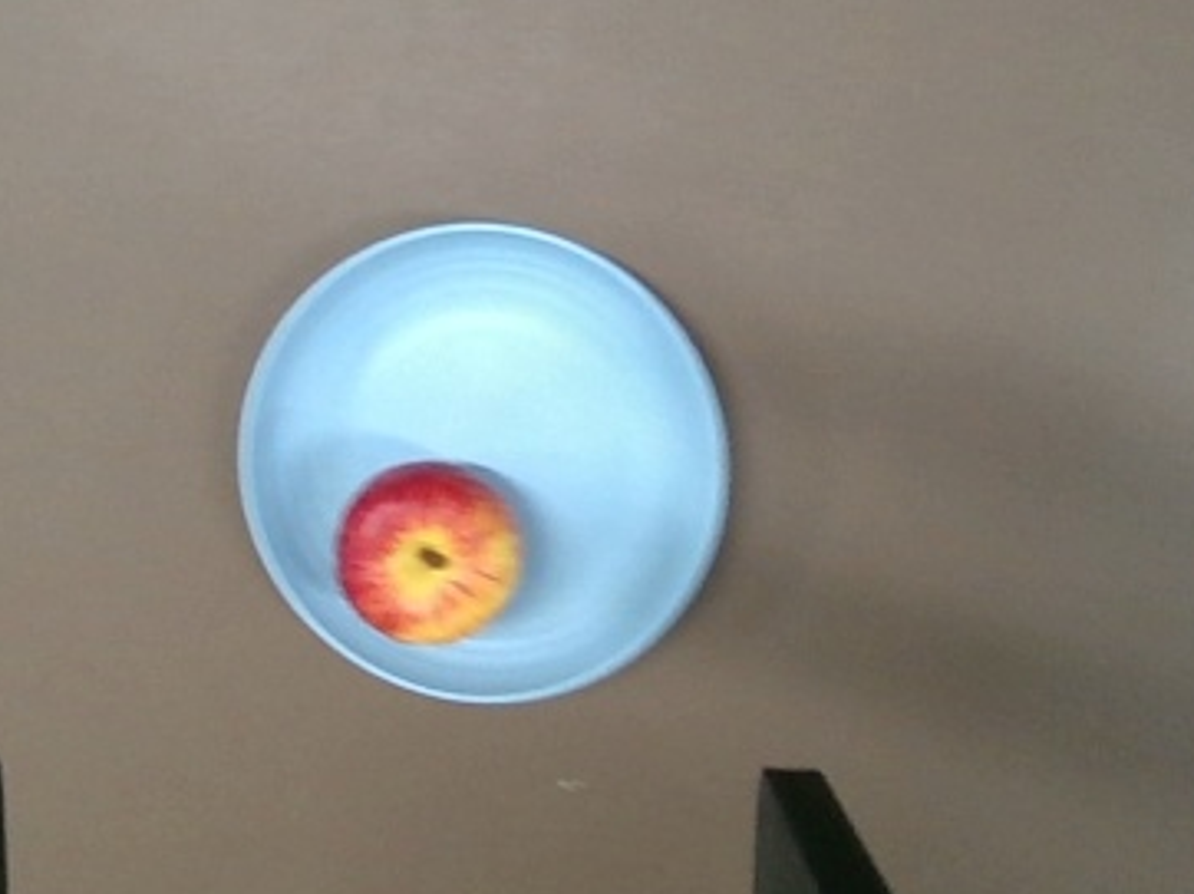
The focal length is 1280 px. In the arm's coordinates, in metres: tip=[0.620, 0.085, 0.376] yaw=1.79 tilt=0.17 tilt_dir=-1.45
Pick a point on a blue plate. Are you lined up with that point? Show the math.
Blue plate: at (535, 384)
Where the gripper would land: (588, 442)
Gap right in the picture ~ -0.022 m
Gap up in the picture ~ 0.024 m
Picture right, in the arm's axes = (cos(yaw), sin(yaw)) = (cos(1.79), sin(1.79)) = (-0.217, 0.976)
Picture up, in the arm's axes = (-sin(yaw), cos(yaw)) = (-0.976, -0.217)
Move = gap right * picture right + gap up * picture up = -0.022 * (-0.217, 0.976) + 0.024 * (-0.976, -0.217) = (-0.019, -0.027) m
Goal = tip + move = (0.620, 0.085) + (-0.019, -0.027) = (0.601, 0.058) m
Distance to move = sqrt((-0.019)**2 + (-0.027)**2) = 0.033 m
Lined up (within 0.02 m)? 0.033 >= 0.02, so no
